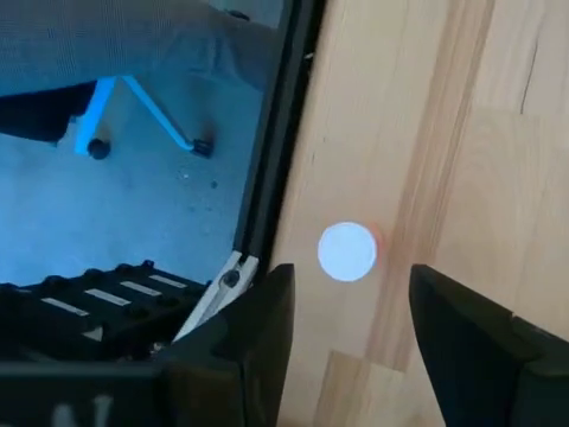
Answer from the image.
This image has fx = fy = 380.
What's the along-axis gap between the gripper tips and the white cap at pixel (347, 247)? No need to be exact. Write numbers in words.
Six centimetres.
